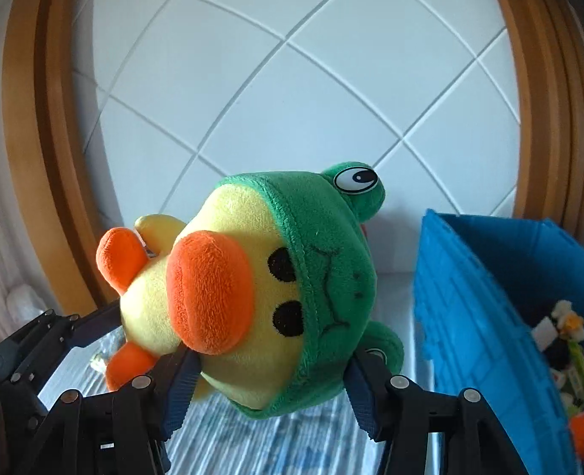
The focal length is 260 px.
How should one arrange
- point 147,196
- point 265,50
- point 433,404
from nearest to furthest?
point 433,404, point 265,50, point 147,196

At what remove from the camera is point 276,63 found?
0.61 m

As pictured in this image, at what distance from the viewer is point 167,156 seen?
2.402 ft

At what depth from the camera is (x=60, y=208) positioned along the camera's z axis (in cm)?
65.7

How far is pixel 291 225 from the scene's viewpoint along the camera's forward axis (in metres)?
0.09

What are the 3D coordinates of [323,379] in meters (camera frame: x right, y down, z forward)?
(0.013, 0.054, 0.090)

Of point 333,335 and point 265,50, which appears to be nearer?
point 333,335

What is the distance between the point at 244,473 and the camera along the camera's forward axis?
0.972ft

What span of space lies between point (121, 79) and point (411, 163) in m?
0.96

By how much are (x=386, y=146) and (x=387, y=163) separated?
0.05 metres

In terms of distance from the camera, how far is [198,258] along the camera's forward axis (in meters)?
0.08

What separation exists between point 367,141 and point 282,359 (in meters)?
0.71

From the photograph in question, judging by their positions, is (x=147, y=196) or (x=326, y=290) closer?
(x=326, y=290)

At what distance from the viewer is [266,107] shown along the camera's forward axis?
664mm

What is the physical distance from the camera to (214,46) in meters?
0.58

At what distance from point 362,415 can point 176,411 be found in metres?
0.06

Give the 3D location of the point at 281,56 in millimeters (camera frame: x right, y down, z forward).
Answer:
(-19, -502, 597)
